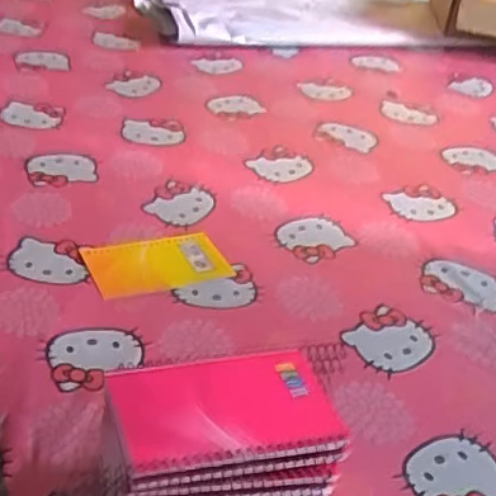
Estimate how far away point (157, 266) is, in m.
0.710
